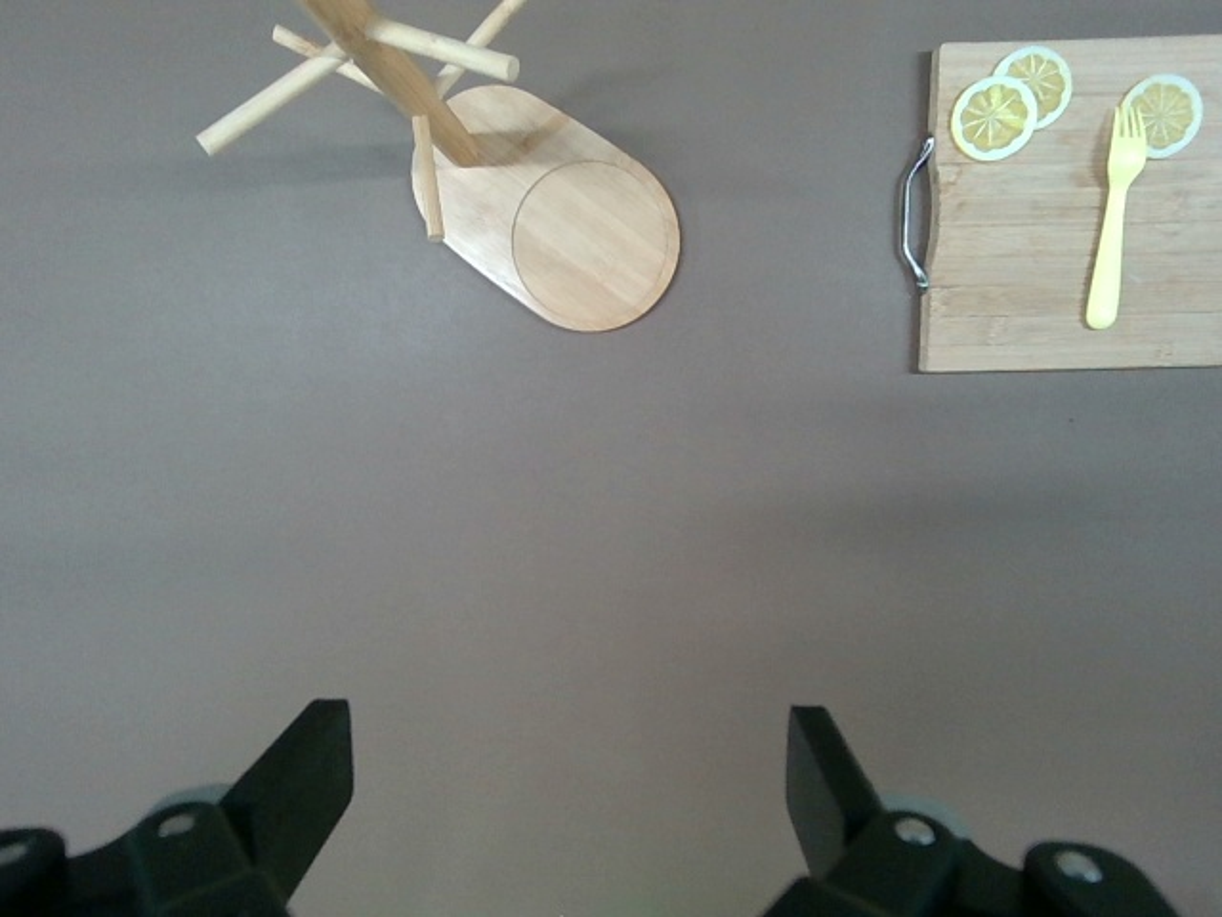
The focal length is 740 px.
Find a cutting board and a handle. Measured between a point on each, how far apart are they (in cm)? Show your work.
Cutting board: at (1016, 220), depth ≈ 55.5 cm
Handle: at (1104, 281), depth ≈ 55.5 cm
Gap across the image ≈ 8.1 cm
Depth gap = 55.5 − 55.5 = 0.0 cm
Total distance = √(gap across the image² + depth gap²) = √(8.1² + 0.0²) = 8.1 cm
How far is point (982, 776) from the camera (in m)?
0.65
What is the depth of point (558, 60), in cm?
55.6
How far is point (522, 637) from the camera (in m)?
0.63
